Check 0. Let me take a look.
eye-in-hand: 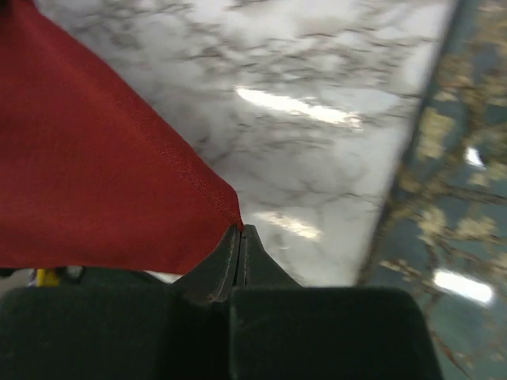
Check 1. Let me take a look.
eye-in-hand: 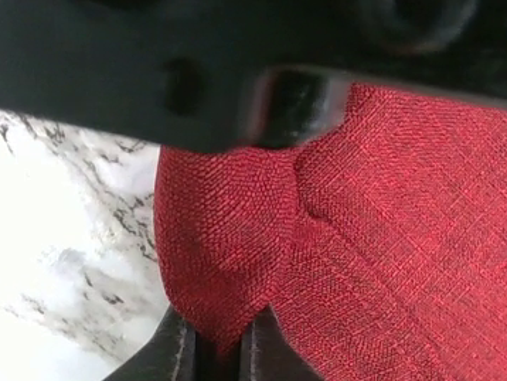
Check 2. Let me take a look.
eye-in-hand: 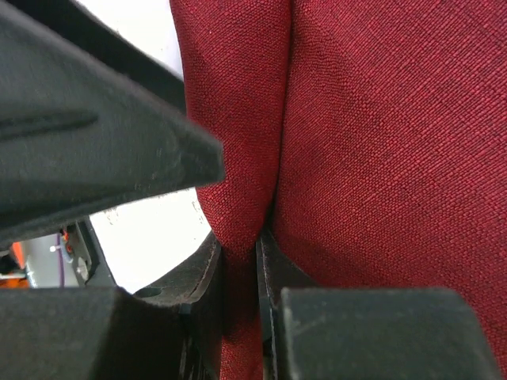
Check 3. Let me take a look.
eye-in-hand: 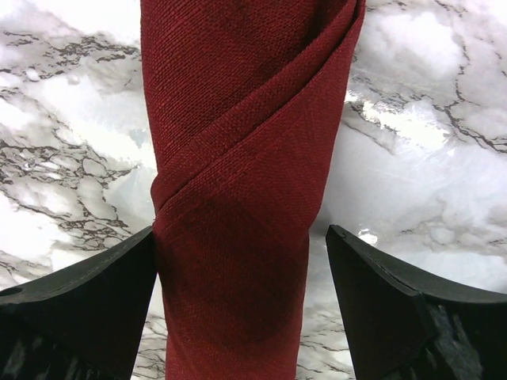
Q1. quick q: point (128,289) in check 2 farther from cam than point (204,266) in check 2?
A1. Yep

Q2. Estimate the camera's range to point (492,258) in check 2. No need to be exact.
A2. The depth is 9 centimetres.

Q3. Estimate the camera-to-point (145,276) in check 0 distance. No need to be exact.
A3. 45 centimetres, roughly.

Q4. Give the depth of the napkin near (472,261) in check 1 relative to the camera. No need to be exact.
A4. I'd estimate 16 centimetres.

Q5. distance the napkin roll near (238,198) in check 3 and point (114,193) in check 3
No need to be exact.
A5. It comes to 9 centimetres.

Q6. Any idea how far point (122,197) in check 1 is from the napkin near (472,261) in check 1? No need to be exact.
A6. 10 centimetres or so.

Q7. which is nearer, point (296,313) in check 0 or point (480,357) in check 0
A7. It looks like point (296,313) in check 0 is nearer.

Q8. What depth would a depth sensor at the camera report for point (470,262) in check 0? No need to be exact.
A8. I'd estimate 27 centimetres.

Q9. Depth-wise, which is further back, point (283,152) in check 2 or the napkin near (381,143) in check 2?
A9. Point (283,152) in check 2 is further.

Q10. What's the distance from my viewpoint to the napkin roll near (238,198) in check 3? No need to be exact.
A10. The napkin roll near (238,198) in check 3 sits about 10 centimetres away.

